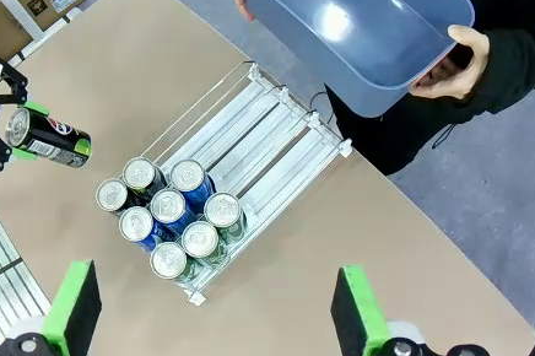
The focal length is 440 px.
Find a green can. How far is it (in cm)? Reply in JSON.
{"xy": [225, 211], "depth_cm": 61.4}
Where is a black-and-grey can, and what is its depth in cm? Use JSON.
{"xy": [33, 134], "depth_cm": 50.7}
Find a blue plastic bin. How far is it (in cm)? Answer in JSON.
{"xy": [361, 9], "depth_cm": 58.8}
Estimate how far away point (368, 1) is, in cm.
58.8
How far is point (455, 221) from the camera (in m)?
1.53
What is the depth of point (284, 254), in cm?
71.3
